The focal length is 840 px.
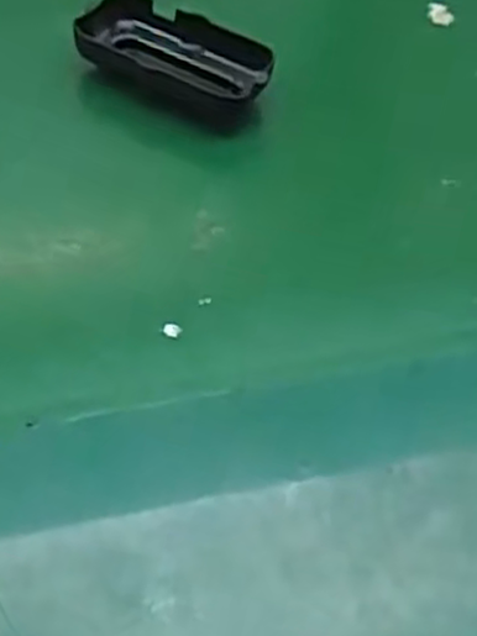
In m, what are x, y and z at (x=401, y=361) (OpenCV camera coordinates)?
(0.072, 0.021, 0.388)

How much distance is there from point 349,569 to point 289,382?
8.8 centimetres

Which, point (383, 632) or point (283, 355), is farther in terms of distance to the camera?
point (283, 355)

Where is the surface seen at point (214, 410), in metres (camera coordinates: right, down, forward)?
(-0.010, 0.040, 0.361)

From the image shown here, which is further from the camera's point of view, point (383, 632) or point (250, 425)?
point (250, 425)

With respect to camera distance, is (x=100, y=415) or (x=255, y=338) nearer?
(x=100, y=415)

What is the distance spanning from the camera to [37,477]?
335 millimetres

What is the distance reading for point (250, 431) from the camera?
35.9 cm

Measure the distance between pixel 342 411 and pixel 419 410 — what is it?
33 millimetres

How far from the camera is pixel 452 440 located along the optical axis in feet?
1.20

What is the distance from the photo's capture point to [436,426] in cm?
36.9

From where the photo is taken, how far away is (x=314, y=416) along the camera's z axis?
1.207ft

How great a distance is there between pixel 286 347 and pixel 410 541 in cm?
10.3

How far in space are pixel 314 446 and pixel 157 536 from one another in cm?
7.9

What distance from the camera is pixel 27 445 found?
34.4 cm

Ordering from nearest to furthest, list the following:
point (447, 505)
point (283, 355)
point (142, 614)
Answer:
point (142, 614), point (447, 505), point (283, 355)

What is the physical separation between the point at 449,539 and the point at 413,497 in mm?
22

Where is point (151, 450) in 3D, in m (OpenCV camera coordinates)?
(-0.036, 0.055, 0.347)

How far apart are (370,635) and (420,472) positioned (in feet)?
0.25

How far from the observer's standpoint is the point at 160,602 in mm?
309

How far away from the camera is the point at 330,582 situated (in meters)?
0.32

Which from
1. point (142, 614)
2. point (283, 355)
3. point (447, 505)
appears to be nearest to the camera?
point (142, 614)

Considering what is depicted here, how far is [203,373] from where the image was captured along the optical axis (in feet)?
1.23
